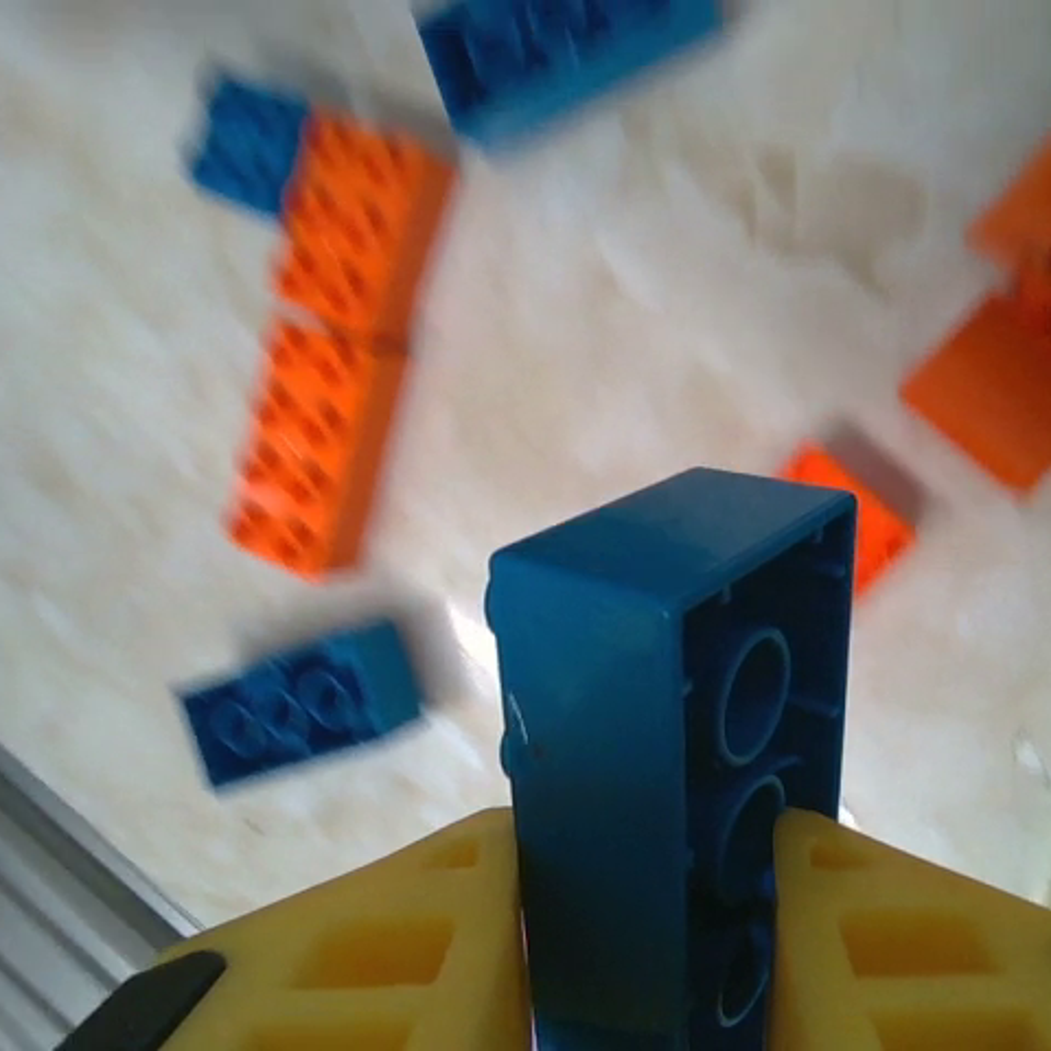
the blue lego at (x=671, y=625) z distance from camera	7 cm
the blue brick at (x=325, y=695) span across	3 cm
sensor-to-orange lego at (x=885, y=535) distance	18 cm
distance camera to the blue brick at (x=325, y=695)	23 cm
